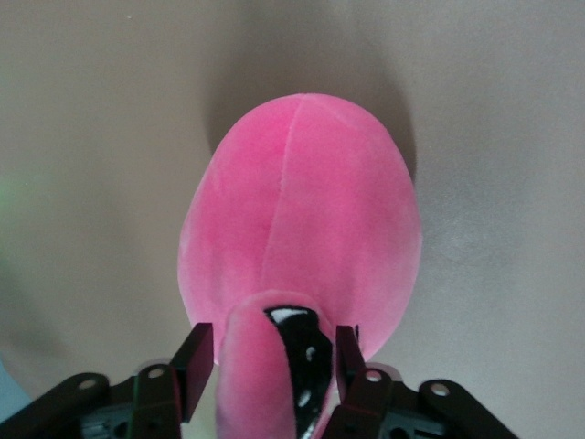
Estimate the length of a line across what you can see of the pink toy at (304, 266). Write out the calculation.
True size ~ 13.1 cm
Edge pixels: (178, 266), (417, 266)
Size in the image = 417 - 178 = 239 px
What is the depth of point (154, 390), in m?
0.11
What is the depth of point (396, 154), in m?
0.20
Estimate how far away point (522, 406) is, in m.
0.32
